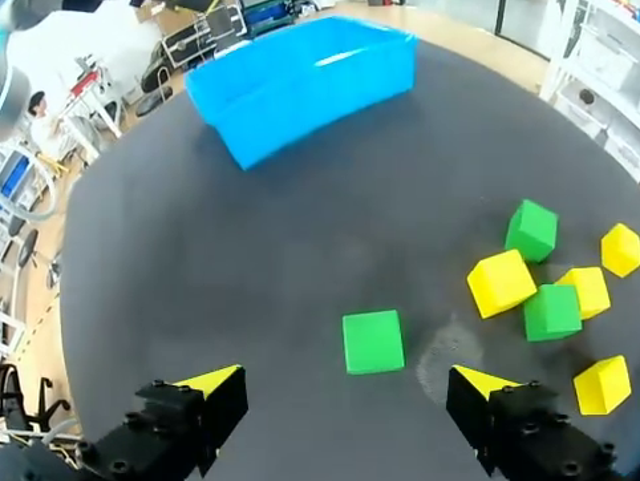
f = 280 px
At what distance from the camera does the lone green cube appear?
132 millimeters
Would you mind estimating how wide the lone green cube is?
28 millimeters
